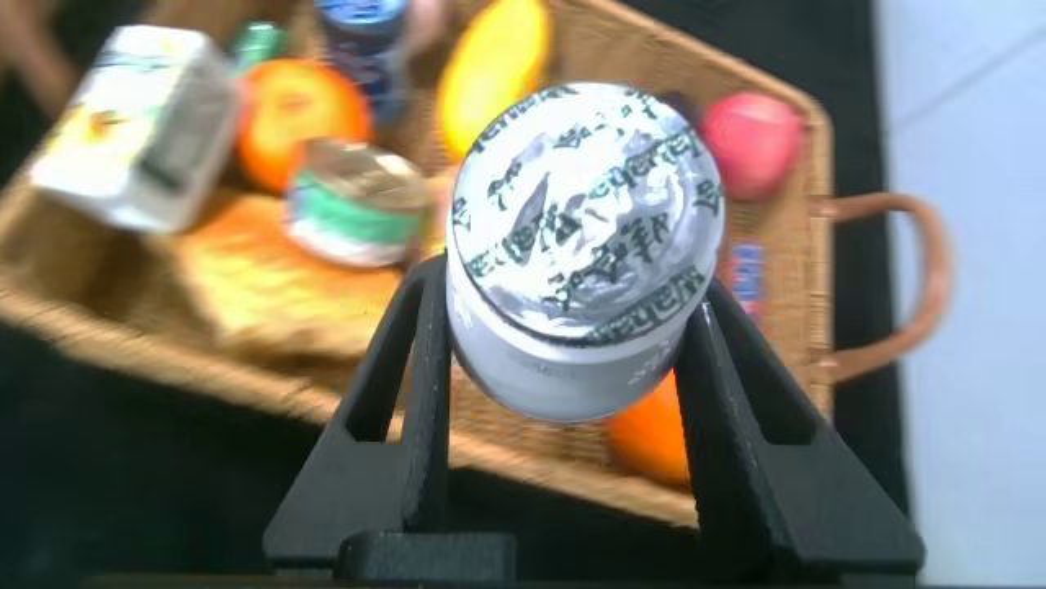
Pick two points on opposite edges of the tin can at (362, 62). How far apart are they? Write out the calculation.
True size: about 4.1 cm
Edges: (329, 62), (404, 62)
Apparent size = 404 - 329 = 75 px
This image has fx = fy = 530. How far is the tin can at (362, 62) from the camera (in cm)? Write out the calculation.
Depth = focal length * true size / apparent size = 530 * 4.1 / 75 = 29.0 cm
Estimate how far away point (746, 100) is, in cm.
36.9
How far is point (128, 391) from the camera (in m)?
0.263
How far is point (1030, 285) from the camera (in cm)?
35.7
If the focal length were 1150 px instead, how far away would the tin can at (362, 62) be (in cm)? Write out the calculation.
Depth = focal length * true size / apparent size = 1150 * 4.1 / 75 = 62.9 cm
